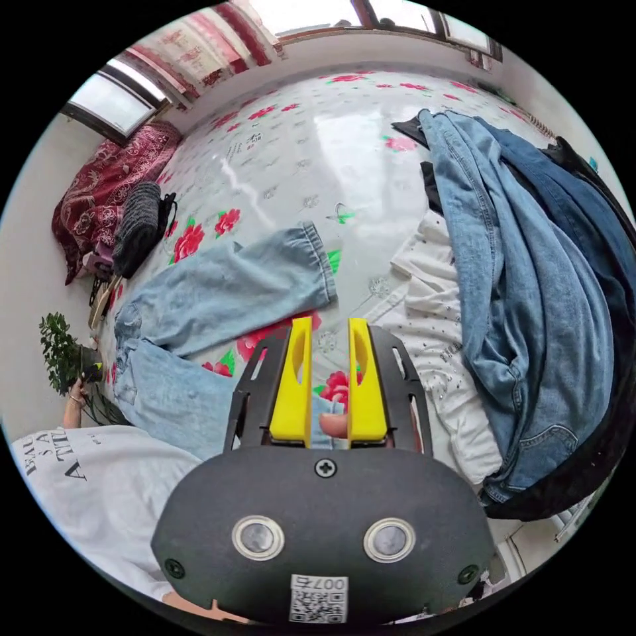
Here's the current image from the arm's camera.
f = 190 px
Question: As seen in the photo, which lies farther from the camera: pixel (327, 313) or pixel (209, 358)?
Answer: pixel (209, 358)

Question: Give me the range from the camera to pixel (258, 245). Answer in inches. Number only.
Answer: 13.0

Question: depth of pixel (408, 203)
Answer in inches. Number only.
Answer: 11.5

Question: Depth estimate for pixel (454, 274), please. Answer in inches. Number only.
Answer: 9.6

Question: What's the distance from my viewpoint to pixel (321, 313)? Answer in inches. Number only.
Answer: 12.1

